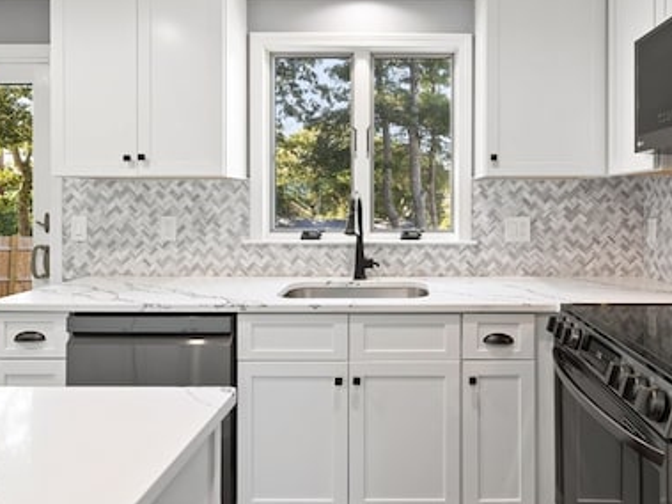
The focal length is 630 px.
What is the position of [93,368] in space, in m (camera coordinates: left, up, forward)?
(0.89, -0.43, 2.48)

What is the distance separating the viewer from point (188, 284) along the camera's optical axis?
2.91 metres

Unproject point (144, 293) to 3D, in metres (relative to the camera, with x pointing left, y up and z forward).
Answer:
(0.76, -0.16, 2.66)

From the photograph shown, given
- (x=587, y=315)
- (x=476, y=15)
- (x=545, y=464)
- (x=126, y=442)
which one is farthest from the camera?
(x=476, y=15)

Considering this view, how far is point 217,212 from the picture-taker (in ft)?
10.4

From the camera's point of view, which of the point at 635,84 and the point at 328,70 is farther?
the point at 328,70

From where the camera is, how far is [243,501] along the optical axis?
8.18ft

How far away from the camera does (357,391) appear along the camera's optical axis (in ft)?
7.92

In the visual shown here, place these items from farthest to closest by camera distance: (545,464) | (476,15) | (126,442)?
(476,15), (545,464), (126,442)

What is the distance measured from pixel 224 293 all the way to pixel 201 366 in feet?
1.04

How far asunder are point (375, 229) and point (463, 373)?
1.06 meters

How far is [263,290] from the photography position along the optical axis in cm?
271

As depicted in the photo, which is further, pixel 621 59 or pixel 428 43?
pixel 428 43

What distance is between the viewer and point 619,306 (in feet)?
6.95

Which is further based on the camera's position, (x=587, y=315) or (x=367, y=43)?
(x=367, y=43)

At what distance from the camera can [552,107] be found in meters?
2.60

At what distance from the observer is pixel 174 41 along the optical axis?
8.96ft

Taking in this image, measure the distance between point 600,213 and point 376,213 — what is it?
1.10 metres

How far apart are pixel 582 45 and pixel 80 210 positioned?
2.47 metres

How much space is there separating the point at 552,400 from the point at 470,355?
348mm

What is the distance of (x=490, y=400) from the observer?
2.37m

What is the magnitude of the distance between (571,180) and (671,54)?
121 cm

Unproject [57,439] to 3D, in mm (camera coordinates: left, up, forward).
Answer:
(427, -288, 1051)
